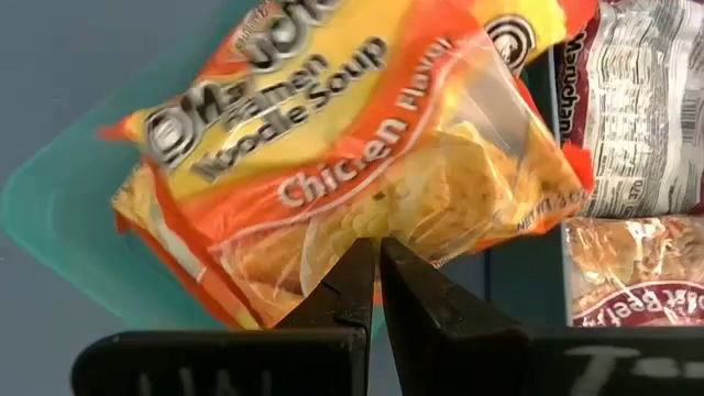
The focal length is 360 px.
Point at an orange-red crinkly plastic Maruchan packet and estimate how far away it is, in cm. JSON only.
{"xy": [353, 128], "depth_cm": 10.9}
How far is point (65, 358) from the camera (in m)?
0.158
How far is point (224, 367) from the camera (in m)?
0.034
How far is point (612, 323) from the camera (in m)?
0.163
